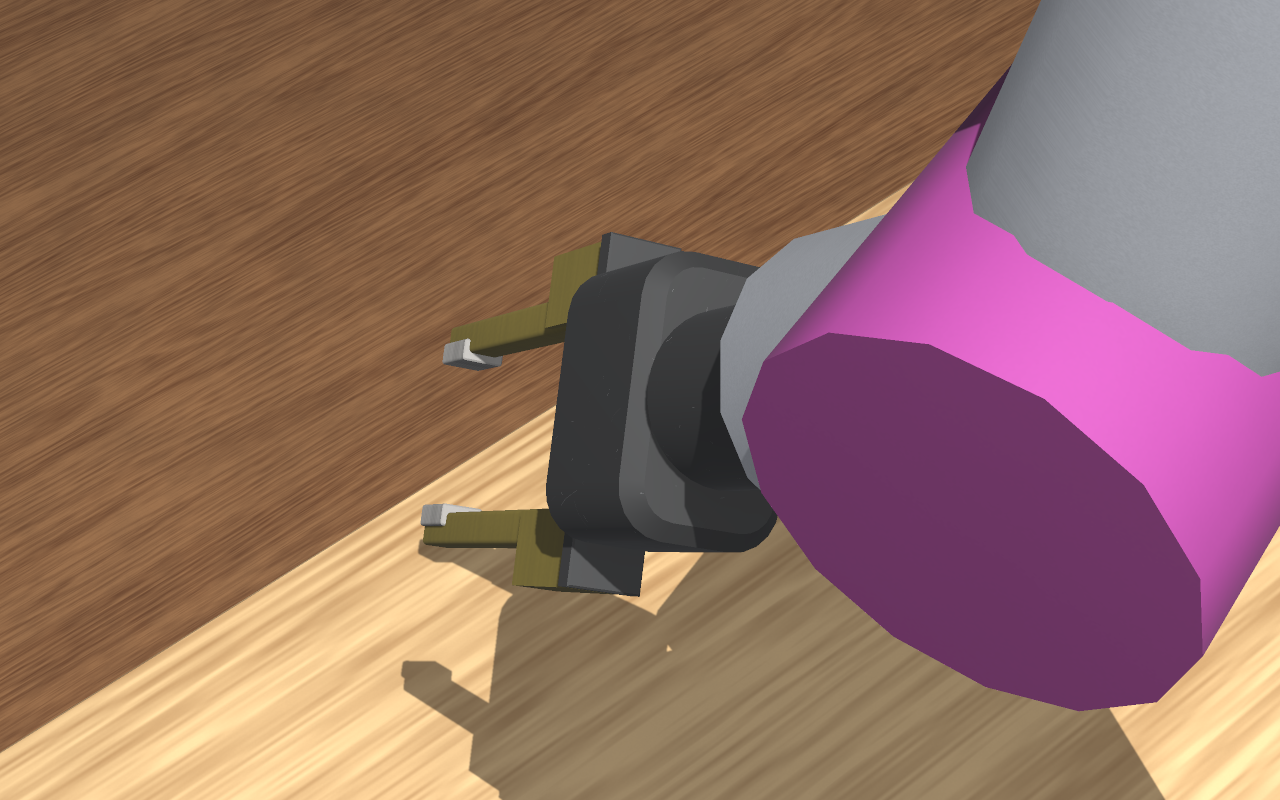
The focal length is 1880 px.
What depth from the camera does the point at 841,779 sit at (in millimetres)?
738

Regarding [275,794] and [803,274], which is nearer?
[803,274]

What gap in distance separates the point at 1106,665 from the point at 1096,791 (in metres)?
0.461

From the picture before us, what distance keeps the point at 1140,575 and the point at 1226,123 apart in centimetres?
6.8

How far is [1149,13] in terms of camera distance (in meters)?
0.245

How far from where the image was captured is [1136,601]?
0.913 feet

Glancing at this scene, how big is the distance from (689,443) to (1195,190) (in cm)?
16.4

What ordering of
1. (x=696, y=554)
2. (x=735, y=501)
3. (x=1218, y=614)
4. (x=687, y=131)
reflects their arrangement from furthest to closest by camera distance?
(x=687, y=131), (x=696, y=554), (x=735, y=501), (x=1218, y=614)

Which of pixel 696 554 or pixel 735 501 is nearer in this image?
pixel 735 501

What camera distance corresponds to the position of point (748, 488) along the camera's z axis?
0.405 m

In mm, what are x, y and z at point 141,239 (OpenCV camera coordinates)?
(-494, -159, 1869)

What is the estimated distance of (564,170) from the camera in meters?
1.900

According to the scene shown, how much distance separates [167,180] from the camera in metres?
1.919

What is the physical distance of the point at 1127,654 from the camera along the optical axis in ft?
0.948

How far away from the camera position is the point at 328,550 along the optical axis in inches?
32.22

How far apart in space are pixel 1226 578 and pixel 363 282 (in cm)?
158.7

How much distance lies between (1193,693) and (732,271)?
0.410 metres

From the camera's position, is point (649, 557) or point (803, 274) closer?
point (803, 274)

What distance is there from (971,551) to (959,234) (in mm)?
50

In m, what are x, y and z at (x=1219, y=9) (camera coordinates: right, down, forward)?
(0.073, -0.049, 0.238)

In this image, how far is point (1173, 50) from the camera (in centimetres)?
24.5

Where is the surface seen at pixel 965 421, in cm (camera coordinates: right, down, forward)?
(4.7, 0.3, 27.3)

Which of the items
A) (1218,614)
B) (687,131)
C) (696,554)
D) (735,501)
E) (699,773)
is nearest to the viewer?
(1218,614)
